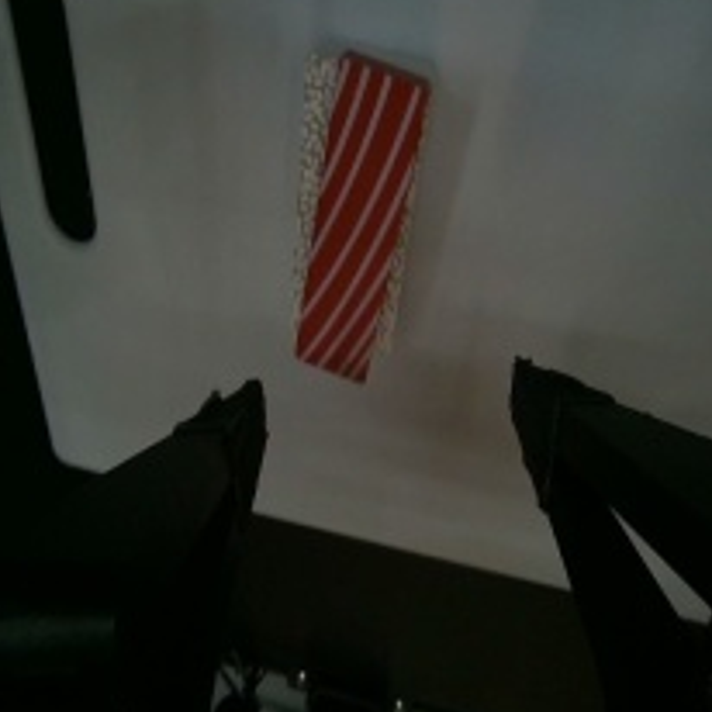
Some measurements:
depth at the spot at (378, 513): 268 mm.
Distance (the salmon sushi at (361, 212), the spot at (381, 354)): 69 mm.
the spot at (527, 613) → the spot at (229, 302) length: 185 mm.
